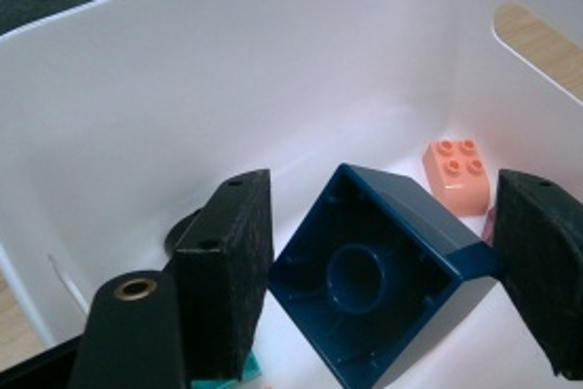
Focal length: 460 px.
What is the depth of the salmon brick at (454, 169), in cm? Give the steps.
Actual span ≈ 5.4 cm
Endpoints: (445, 140), (471, 218)
Apparent span = √((471 − 445)² + (218 − 140)²) = 82 px
Depth = focal length × actual span ÷ apparent span = 460 × 5.4 ÷ 82 = 30.3 cm
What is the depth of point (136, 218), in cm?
23.3
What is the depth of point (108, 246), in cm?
22.3
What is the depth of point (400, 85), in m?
0.319
